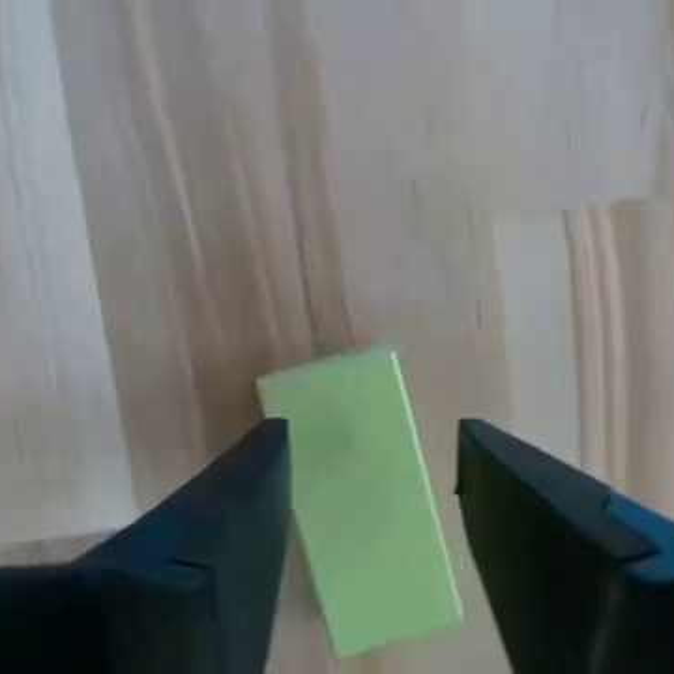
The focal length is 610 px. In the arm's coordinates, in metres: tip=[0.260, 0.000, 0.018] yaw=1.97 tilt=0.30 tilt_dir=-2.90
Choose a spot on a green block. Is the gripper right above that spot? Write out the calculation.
Green block: pixel (356, 497)
Spot straight below the gripper: (374, 428)
Gap right in the picture ≈ -0.004 m
Gap up in the picture ≈ -0.014 m
Picture right, in the arm's axes = (cos(yaw), sin(yaw)) = (cos(1.97), sin(1.97)) = (-0.389, 0.921)
Picture up, in the arm's axes = (-sin(yaw), cos(yaw)) = (-0.921, -0.389)
Move = gap right × picture right + gap up × picture up = -0.004 × (-0.389, 0.921) + (-0.014) × (-0.921, -0.389) = (0.014, 0.002) m
Goal = tip + move = (0.260, 0.000) + (0.014, 0.002) = (0.274, 0.002) m
Distance to move = √(0.014² + 0.002²) = 0.014 m
Lined up (within 0.02 m)? 0.014 < 0.02, so yes
